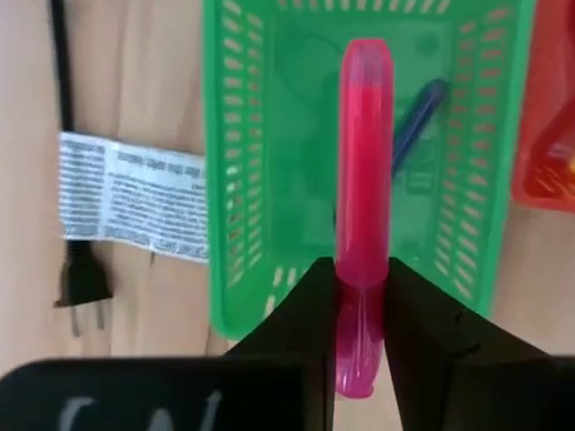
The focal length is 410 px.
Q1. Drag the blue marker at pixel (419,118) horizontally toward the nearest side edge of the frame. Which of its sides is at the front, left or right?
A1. Right

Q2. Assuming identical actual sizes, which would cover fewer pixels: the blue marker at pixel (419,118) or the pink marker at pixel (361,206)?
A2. The blue marker

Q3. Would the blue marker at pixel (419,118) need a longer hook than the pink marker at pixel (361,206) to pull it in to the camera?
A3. Yes

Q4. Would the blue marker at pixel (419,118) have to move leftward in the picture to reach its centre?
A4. Yes

